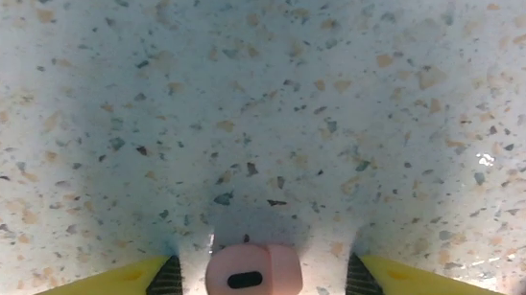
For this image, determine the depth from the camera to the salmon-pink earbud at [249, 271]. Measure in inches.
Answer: 3.2 inches.
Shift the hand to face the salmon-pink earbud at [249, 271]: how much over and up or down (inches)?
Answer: Left: 0.1 inches; up: 0.4 inches.
